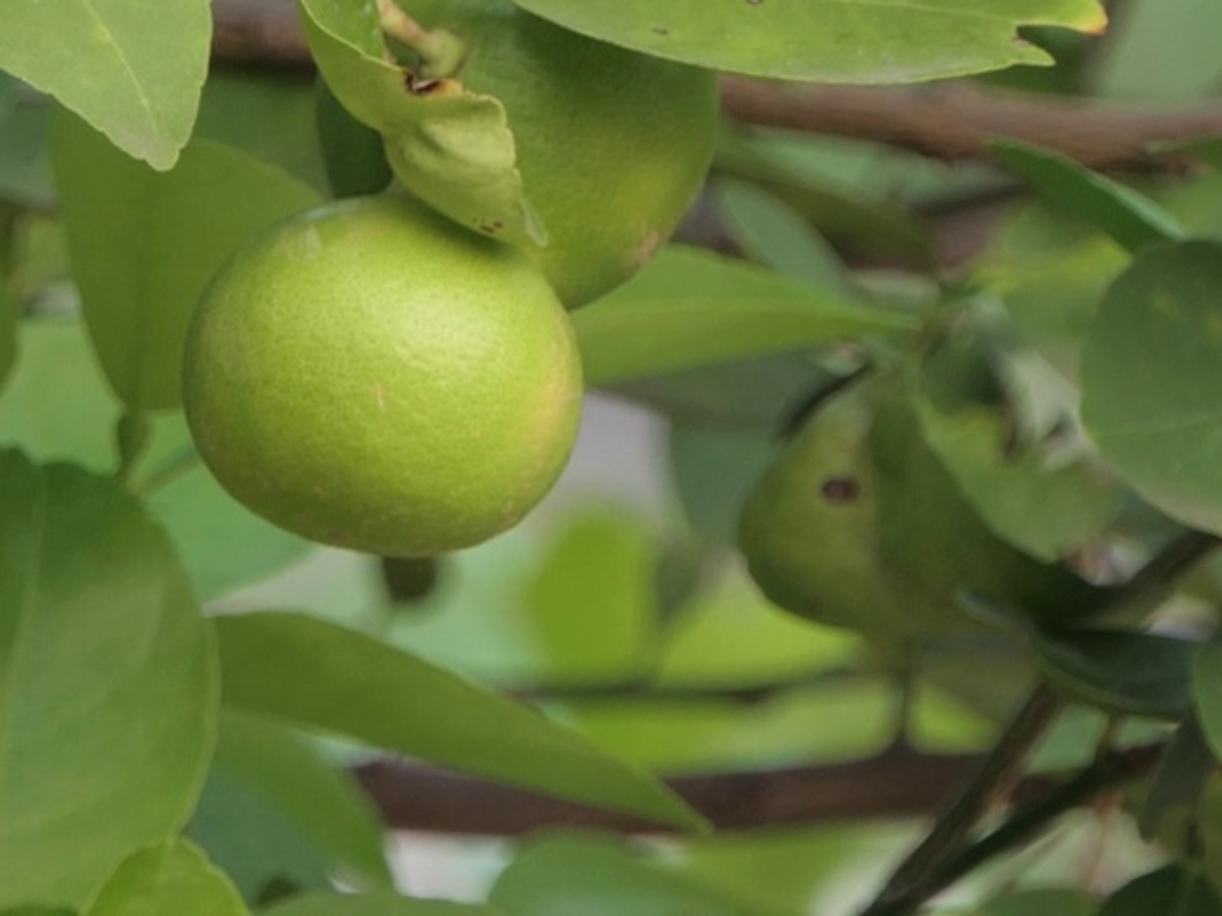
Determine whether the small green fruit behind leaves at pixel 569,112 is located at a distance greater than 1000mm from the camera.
no
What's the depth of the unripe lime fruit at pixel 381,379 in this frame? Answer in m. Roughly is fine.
0.43m
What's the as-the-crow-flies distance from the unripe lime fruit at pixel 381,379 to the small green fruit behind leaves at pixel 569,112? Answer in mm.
38mm
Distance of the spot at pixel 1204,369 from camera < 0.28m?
no
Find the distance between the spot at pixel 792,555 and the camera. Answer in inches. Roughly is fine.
24in
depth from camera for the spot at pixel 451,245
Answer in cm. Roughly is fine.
43cm
